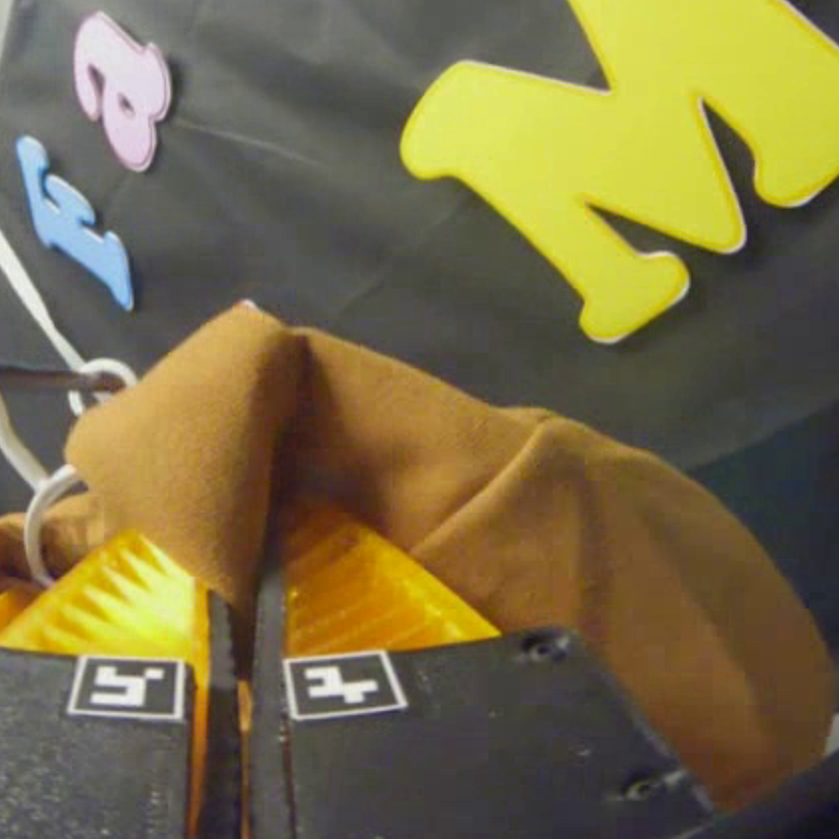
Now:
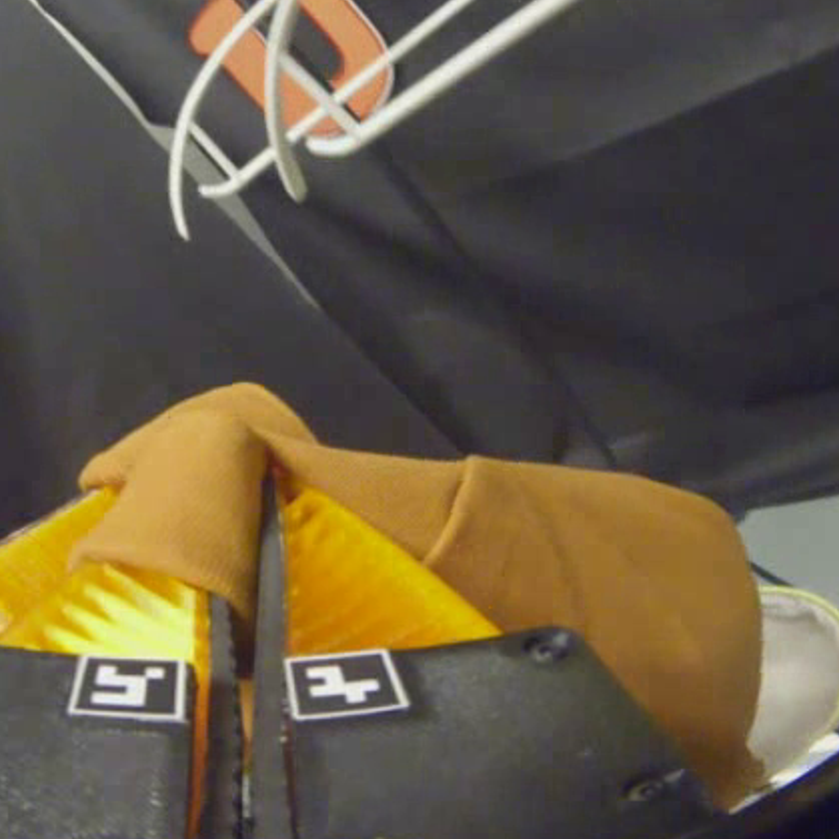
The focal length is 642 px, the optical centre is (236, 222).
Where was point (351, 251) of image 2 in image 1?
hidden
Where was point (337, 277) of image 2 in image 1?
hidden
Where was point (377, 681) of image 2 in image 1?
on the gripper
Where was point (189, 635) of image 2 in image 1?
on the gripper
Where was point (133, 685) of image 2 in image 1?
on the gripper
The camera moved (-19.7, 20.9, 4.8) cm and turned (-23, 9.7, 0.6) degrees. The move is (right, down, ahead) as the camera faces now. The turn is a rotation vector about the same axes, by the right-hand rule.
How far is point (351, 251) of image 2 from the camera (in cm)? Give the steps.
In image 1: hidden, so can't triangulate
Estimated depth ≈ 100.7 cm
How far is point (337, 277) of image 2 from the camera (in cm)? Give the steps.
In image 1: hidden, so can't triangulate
Estimated depth ≈ 106.4 cm
